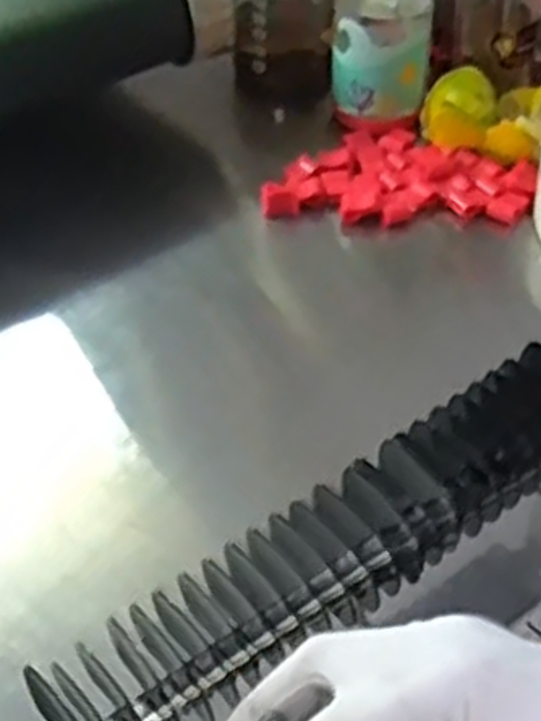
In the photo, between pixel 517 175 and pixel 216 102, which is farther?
pixel 216 102

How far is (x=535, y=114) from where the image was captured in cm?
80.3

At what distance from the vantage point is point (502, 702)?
332 mm

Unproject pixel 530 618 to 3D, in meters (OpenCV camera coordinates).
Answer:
(0.115, 0.114, 0.457)

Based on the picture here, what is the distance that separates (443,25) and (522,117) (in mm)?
151

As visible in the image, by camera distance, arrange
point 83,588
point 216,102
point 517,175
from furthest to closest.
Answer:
point 216,102 → point 517,175 → point 83,588

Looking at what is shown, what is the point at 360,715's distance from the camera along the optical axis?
0.335 meters

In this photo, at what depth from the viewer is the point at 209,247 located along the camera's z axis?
3.340ft

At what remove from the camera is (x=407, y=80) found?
2.736ft

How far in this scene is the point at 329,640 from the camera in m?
0.377

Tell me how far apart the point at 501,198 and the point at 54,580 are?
424 millimetres

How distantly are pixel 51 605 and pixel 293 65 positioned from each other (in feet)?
1.730

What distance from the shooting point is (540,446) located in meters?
0.474

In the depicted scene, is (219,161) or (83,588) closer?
(83,588)

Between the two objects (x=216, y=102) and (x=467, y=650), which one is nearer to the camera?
(x=467, y=650)

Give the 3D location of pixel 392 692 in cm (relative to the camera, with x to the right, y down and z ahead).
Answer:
(4.0, 10.8, 33.8)

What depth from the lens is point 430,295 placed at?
991 millimetres

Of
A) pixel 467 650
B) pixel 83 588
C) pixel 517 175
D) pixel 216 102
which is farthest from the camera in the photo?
pixel 216 102

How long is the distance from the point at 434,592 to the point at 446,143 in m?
0.341

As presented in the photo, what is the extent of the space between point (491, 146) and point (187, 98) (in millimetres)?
268

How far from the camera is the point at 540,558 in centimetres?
62.1

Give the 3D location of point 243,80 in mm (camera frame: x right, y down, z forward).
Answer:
(-21, -231, 891)

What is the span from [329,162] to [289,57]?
0.431 ft
